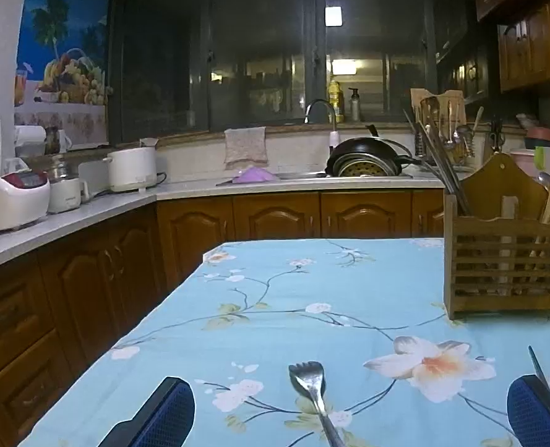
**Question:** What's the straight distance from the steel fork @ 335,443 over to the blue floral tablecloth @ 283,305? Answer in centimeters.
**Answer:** 26.0

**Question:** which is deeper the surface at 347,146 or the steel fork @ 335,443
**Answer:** surface at 347,146

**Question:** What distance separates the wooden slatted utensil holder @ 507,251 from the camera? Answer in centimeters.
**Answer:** 37.2

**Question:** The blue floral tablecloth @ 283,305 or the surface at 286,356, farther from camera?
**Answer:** blue floral tablecloth @ 283,305

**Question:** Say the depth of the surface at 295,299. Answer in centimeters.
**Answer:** 50.7

